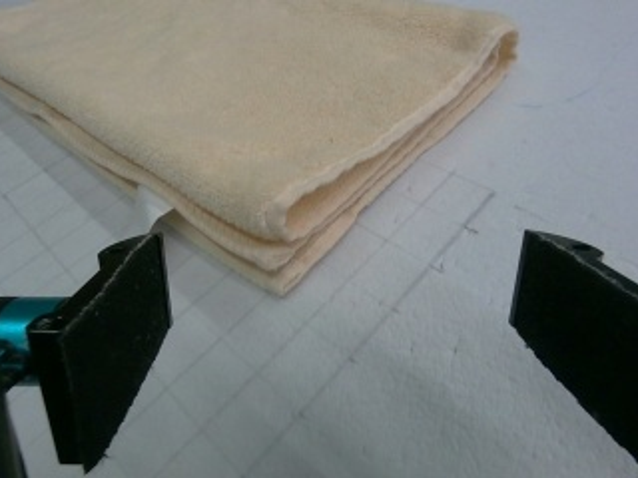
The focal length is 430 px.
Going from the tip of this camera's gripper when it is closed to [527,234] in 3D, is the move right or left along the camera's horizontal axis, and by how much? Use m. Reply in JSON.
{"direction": "right", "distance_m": 0.042}

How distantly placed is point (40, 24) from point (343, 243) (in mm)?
292

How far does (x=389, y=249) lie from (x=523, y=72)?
0.464 feet

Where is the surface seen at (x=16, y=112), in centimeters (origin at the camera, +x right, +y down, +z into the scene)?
(-19.4, -8.2, 26.6)

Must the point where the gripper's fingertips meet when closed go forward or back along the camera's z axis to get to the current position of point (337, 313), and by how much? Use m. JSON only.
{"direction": "forward", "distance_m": 0.040}

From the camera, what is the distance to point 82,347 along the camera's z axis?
0.065 metres

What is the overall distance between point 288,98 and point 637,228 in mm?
148

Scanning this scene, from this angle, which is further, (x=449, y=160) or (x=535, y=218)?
(x=449, y=160)

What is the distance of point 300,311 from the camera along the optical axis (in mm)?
155

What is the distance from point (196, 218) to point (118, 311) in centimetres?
9.0

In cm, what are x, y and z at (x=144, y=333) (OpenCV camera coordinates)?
(-3.5, 1.9, 8.5)

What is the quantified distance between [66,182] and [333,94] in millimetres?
143

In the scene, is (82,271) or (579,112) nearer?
(82,271)

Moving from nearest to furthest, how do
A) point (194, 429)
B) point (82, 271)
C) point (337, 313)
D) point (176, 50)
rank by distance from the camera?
point (194, 429), point (337, 313), point (82, 271), point (176, 50)

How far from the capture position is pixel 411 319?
14.9cm

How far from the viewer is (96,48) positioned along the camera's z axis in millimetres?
257

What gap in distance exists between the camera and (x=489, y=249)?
16.4 cm

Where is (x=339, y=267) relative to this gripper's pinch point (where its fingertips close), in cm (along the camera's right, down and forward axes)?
(0.5, 0.5, 5.3)

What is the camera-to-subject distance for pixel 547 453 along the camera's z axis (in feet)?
0.392

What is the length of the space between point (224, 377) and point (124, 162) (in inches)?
4.33

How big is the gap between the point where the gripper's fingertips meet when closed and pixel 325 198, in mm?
53

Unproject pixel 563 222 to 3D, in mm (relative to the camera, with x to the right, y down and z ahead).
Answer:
(92, -6, 169)

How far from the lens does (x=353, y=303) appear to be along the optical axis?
155 mm

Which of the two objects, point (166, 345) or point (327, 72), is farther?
point (327, 72)

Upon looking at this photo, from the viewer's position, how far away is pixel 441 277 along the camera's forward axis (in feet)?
0.518

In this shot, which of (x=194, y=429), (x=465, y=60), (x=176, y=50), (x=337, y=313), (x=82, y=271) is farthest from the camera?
(x=176, y=50)

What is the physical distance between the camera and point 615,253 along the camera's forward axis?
15.7 cm
